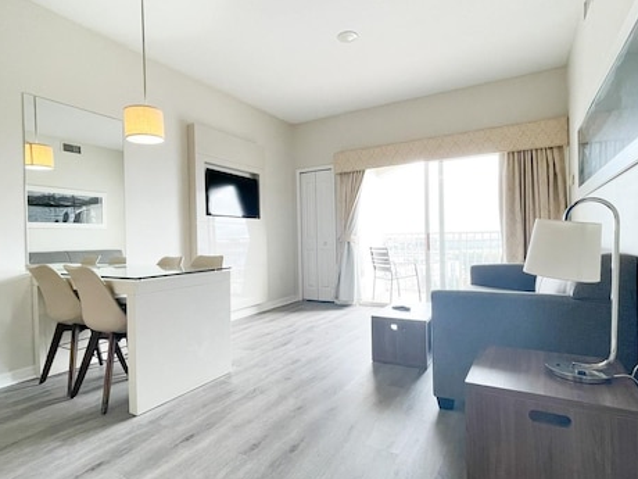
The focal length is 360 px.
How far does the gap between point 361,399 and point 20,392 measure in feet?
7.60

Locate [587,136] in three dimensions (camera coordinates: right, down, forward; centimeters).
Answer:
(208, -79, 282)

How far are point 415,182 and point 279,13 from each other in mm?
2860

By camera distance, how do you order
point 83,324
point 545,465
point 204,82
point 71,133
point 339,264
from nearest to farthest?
point 545,465
point 83,324
point 71,133
point 204,82
point 339,264

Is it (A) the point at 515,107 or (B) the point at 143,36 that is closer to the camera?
(B) the point at 143,36

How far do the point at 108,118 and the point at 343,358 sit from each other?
3002 mm

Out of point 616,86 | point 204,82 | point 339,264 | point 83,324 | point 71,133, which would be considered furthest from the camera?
point 339,264

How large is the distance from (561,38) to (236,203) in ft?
12.9

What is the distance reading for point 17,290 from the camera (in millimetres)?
2683

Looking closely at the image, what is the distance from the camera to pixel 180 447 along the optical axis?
176cm

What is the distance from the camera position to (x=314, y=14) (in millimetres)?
3017

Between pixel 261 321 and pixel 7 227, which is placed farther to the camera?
pixel 261 321

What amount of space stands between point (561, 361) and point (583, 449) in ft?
1.25

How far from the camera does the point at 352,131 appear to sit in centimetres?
543

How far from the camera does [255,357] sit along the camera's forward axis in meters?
3.08

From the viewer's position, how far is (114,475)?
1553 millimetres

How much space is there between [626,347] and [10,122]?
4021 mm

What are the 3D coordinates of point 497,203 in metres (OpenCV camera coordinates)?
(2.20, -0.45, 4.49)

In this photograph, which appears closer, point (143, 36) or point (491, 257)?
point (143, 36)

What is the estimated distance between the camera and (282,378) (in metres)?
2.60

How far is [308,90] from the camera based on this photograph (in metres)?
4.62

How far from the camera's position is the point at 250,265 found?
4.93 meters

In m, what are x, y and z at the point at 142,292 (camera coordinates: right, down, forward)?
(-1.05, 0.31, 2.14)
